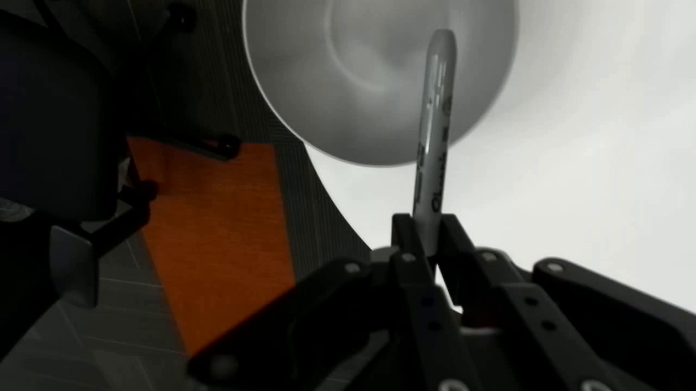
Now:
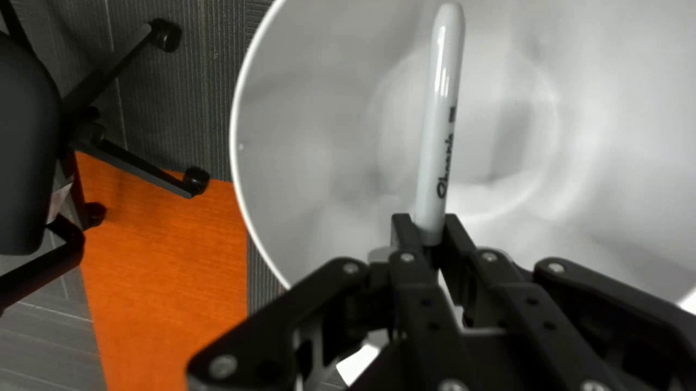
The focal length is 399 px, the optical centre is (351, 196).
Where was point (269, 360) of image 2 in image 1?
on the gripper
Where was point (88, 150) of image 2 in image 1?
[136, 132]
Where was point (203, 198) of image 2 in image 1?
[237, 161]
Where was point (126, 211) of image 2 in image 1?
[175, 183]
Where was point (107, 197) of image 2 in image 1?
[158, 173]
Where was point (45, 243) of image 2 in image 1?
[117, 210]
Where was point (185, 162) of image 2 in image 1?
[217, 130]
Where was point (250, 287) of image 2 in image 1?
[290, 236]
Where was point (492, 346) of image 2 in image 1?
on the gripper
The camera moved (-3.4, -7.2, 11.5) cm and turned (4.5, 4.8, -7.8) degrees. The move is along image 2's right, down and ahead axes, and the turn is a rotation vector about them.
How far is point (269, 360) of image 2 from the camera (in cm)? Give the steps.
Same point in image 1: it moves with the camera, so can't triangulate
Depth ≈ 8.6 cm
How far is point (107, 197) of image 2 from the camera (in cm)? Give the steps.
Same point in image 1: (158, 173)
Lens distortion: small
Without the rotation = (158, 173) rotated by (-4.5, -4.8, 7.8) degrees = (119, 175)
Disparity in y = 175 − 197 = -22 px
Pixels from centre = 175 − 196 = -21 px
Depth = (focal length × move down − pixels from centre × move ahead) / disparity = (399 × (-7.2) − (-21) × 11.5) / (-22) = (-2872.8 − (-241.5)) / (-22) = -2631.3 / (-22) = 119.6 cm
